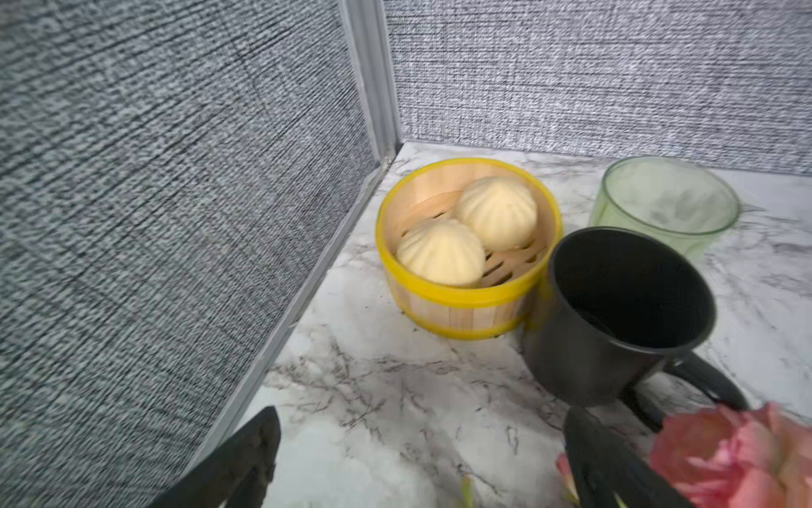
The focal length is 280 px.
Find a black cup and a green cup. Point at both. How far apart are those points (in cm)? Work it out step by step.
Black cup: pixel (624, 307), depth ≈ 19.7 cm
Green cup: pixel (692, 193), depth ≈ 21.2 cm
Gap in the image plane ≈ 10.0 cm
Depth gap = 21.2 - 19.7 = 1.5 cm
Straight-line distance = sqrt(gap in the image plane^2 + depth gap^2) = sqrt(10.0^2 + 1.5^2) = 10.1 cm
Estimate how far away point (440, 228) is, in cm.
22.5
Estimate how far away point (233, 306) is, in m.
0.281
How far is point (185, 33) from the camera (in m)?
0.205
